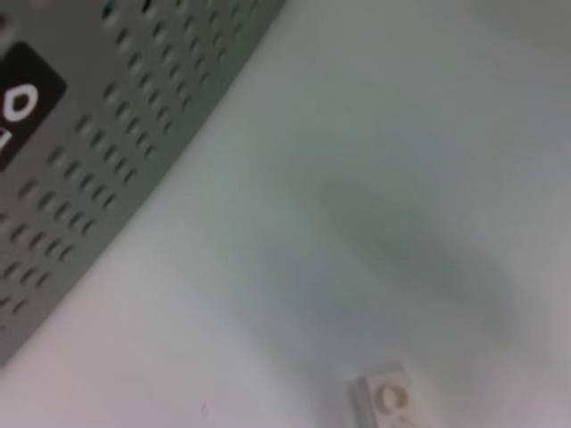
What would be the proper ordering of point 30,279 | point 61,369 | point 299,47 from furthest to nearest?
1. point 299,47
2. point 61,369
3. point 30,279

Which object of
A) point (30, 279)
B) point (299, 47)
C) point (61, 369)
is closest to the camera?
point (30, 279)

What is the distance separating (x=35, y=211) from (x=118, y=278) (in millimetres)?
70

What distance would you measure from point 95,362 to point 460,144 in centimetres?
16.0

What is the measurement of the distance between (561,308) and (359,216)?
8.0 centimetres

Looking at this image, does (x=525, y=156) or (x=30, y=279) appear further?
(x=525, y=156)

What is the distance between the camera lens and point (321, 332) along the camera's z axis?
0.199 m

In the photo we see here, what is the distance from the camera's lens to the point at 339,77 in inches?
8.64

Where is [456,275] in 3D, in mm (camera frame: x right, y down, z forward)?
(66, 22, 203)

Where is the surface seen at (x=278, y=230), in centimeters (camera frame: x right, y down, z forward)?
(0.0, 0.5, 20.7)

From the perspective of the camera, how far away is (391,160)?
21.2 centimetres

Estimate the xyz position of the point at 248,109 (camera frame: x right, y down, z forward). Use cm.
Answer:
(-1.2, -4.3, 21.6)

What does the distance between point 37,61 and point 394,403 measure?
0.496ft

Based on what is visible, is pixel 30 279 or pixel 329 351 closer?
pixel 30 279

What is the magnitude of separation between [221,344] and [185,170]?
2.67 inches

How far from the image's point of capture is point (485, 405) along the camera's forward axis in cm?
19.4

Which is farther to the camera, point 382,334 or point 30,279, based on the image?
point 382,334

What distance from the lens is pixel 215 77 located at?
0.190 metres

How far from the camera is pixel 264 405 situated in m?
0.194

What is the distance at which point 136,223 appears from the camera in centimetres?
20.7

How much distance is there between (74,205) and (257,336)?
0.270 ft

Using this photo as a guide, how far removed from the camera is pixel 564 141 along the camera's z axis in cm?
21.4

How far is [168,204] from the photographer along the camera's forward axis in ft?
0.684
